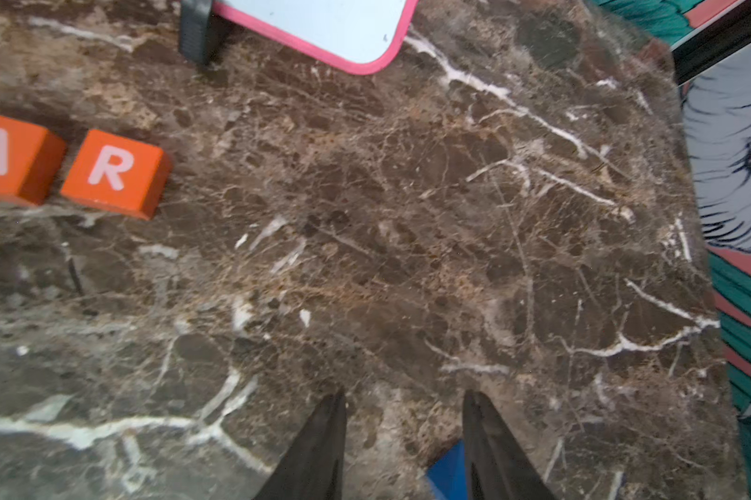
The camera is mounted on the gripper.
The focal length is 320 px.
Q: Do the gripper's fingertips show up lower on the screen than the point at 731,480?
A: no
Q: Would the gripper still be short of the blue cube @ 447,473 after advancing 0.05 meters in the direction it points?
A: no
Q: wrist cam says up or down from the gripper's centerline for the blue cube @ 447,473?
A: down
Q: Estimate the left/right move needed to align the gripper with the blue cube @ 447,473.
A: 0.025 meters to the right
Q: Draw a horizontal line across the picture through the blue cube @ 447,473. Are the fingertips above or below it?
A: above
